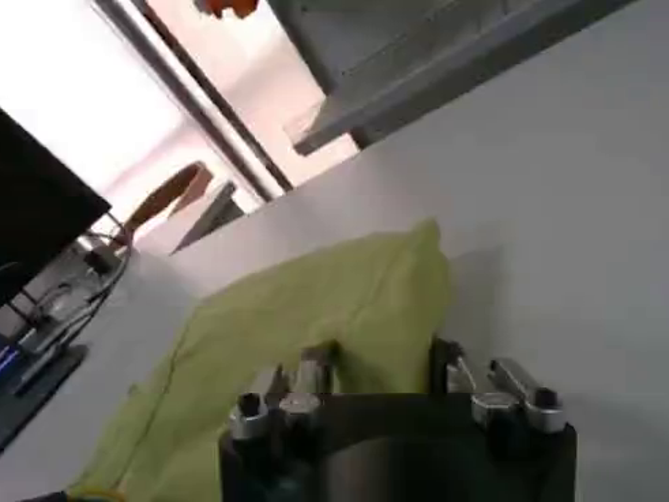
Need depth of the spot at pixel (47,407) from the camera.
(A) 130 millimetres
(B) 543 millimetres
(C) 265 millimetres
(B) 543 millimetres
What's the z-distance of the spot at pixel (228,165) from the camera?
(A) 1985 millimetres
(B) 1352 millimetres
(A) 1985 millimetres
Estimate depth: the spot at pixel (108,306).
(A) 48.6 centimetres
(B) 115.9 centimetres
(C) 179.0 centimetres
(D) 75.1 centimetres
(D) 75.1 centimetres
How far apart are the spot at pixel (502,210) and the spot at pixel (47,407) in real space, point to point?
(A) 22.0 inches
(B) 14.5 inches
(A) 22.0 inches
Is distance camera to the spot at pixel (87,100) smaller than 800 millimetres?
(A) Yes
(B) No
(B) No
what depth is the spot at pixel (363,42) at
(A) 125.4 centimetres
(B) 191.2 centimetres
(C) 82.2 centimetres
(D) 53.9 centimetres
(A) 125.4 centimetres
